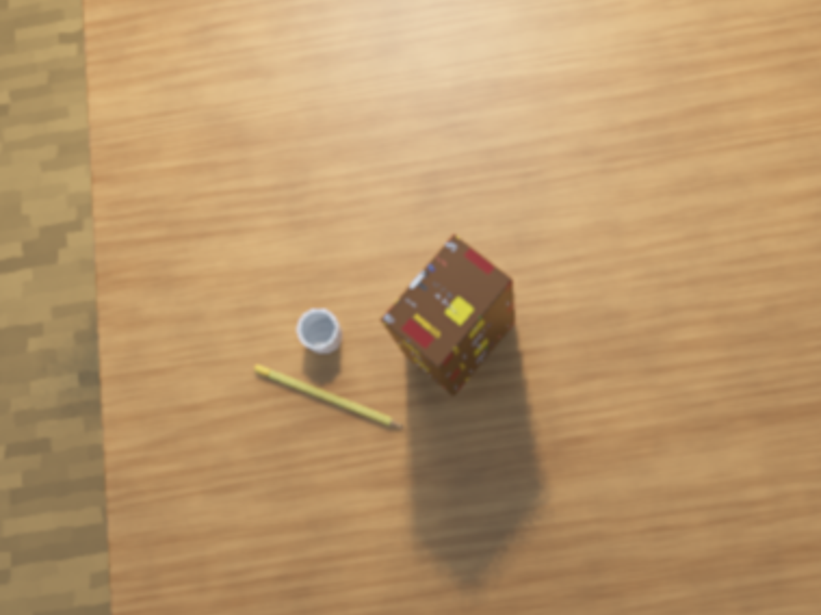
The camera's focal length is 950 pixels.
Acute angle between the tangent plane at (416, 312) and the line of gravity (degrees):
90
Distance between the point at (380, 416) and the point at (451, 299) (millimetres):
177
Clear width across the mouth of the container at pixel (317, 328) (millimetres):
33
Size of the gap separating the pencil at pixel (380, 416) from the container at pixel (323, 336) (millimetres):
31
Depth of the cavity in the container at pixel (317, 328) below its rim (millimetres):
27
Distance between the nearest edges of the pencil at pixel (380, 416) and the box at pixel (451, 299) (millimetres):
49
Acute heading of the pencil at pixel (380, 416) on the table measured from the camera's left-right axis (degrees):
22
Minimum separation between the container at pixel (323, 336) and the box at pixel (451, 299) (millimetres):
60
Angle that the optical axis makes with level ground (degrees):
75
